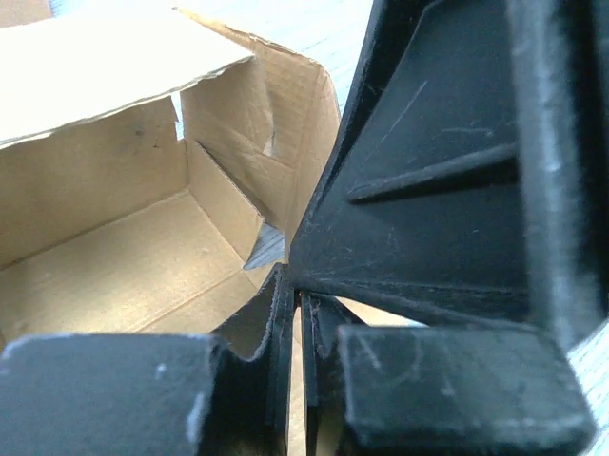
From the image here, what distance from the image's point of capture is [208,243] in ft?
0.639

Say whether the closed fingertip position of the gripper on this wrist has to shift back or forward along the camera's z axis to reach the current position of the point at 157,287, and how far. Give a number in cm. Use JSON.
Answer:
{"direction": "forward", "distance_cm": 3.3}

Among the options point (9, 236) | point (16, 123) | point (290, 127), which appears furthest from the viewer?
point (9, 236)

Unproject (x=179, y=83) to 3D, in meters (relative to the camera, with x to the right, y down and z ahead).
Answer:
(-0.034, -0.040, 0.100)

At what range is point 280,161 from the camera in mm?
166

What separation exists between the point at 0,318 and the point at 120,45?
0.152 m

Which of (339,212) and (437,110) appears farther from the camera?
(339,212)

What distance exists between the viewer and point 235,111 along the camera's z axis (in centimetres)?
16.1

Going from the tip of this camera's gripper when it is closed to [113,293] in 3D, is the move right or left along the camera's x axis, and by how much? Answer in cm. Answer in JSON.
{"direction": "left", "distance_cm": 9.0}

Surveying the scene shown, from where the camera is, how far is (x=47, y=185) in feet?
0.581

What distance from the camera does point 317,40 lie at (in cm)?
27.0

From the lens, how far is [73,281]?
0.600 feet

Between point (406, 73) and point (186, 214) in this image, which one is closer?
point (406, 73)

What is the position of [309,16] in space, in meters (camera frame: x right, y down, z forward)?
(0.003, -0.162, 0.281)

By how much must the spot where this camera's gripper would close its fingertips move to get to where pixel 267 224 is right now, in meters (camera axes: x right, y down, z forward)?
(-0.017, -0.021, 0.051)

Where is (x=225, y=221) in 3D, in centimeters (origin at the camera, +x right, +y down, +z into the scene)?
(-4.2, -0.4, 19.6)

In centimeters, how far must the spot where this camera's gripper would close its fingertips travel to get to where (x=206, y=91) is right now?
8.9

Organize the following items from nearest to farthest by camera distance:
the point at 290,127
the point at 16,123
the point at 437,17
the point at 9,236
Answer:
the point at 437,17, the point at 16,123, the point at 290,127, the point at 9,236

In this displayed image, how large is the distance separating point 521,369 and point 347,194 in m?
0.060

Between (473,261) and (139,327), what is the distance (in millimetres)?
160

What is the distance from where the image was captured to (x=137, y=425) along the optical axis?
0.029 metres

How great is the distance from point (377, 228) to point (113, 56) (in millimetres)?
84

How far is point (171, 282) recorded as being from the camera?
184mm

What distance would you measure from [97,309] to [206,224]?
66 mm

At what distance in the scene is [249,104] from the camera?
5.96 inches

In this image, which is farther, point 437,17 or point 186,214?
point 186,214
